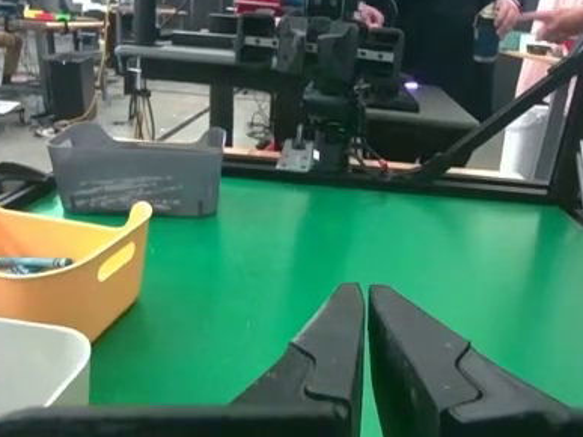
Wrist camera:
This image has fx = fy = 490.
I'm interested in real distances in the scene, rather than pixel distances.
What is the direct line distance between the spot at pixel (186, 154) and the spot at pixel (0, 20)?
about 445.9 centimeters

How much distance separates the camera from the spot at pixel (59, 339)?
about 25.1 centimeters

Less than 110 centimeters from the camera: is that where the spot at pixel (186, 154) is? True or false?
true

